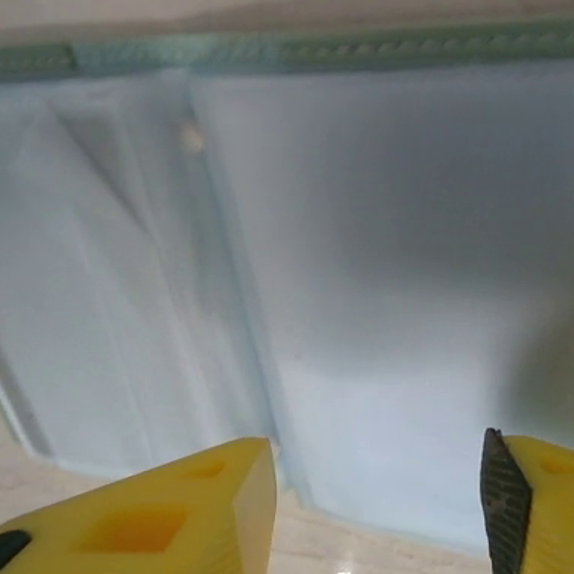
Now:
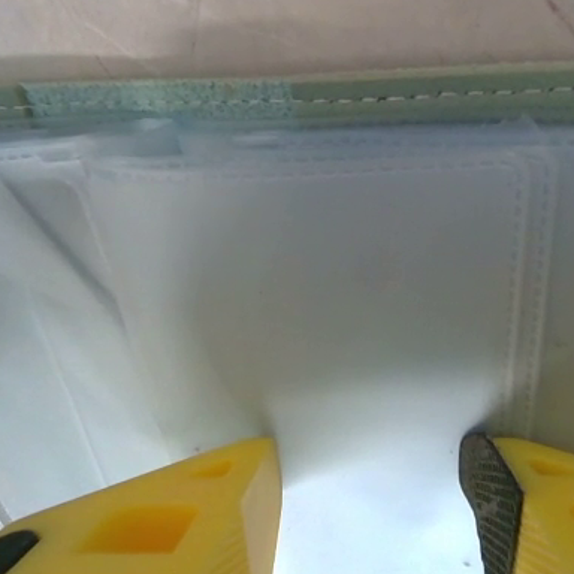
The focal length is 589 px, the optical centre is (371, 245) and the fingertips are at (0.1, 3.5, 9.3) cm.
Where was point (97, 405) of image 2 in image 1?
[132, 324]
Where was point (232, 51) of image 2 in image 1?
[238, 11]
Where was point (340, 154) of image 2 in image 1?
[320, 95]
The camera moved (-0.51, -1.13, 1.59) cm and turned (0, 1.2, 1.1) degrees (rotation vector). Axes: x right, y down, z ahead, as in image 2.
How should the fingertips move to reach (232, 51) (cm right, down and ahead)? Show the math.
In image 1: (238, 11)
Lens distortion: small
Without the rotation = (238, 11) rotated by (0, -1.2, -1.1) degrees = (220, 13)
Shift in y = 13 − 51 = -38 px
Pixels from centre = 13 − 245 = -232 px
Depth = (focal length × move down − pixels from centre × move ahead) / shift = (589 × (-1.13) − (-232) × 1.59) / (-38) = (-665.57 − (-368.88)) / (-38) = -296.69 / (-38) = 7.8 cm
Right of the camera = (x − centre x) × depth / focal length = (232 − 371) × 7.8 / 589 = -1.8 cm
Down from the camera = (y − centre y) × depth / focal length = (51 − 245) × 7.8 / 589 = -2.6 cm
From the fingertips = (right, down, depth) − fingertips = (-1.8, -2.6, 7.8) − (0.1, 3.5, 9.3) = (-1.9, -6.1, -1.5) cm
Is that point where the fingertips would close? no
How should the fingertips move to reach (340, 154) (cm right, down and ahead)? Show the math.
In image 1: (320, 95)
Lens distortion: small
Without the rotation = (320, 95) rotated by (0, -1.2, -1.1) degrees = (305, 96)
Shift in y = 96 − 154 = -58 px
Pixels from centre = 96 − 245 = -149 px
Depth = (focal length × move down − pixels from centre × move ahead) / shift = (589 × (-1.13) − (-149) × 1.59) / (-58) = (-665.57 − (-236.91)) / (-58) = -428.66 / (-58) = 7.4 cm
Right of the camera = (x − centre x) × depth / focal length = (340 − 371) × 7.4 / 589 = -0.4 cm
Down from the camera = (y − centre y) × depth / focal length = (154 − 245) × 7.4 / 589 = -1.1 cm
From the fingertips = (right, down, depth) − fingertips = (-0.4, -1.1, 7.4) − (0.1, 3.5, 9.3) = (-0.5, -4.6, -1.9) cm
Is that point where the fingertips would close? no
